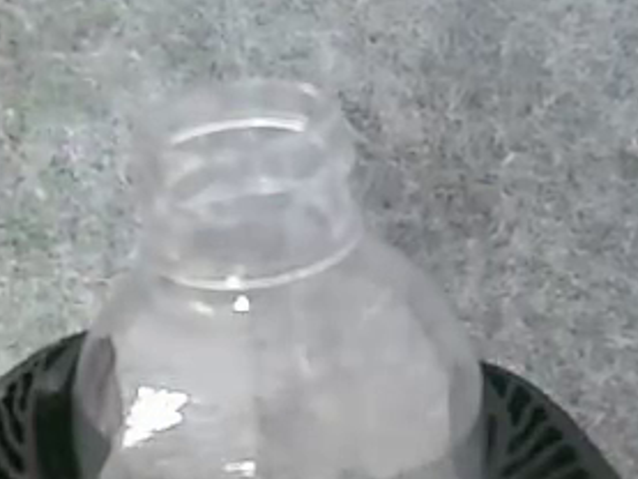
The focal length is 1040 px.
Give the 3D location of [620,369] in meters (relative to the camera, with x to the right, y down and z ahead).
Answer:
(0.060, 0.026, 0.210)

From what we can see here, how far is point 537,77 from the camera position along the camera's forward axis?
221 mm

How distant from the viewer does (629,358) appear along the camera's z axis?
0.691 ft

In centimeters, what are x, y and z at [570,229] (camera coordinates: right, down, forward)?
(5.2, -0.2, 21.5)

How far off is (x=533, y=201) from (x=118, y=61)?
93 mm

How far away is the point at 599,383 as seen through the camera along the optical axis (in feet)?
0.69

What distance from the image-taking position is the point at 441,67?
0.22 meters

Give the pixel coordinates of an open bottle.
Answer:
[252, 233]

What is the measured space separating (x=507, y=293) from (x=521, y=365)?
0.01m

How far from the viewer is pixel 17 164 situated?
8.65 inches

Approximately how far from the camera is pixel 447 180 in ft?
0.71

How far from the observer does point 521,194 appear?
0.22m

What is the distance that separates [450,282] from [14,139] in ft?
0.32

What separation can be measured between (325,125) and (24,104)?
6.6cm

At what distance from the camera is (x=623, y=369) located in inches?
8.27
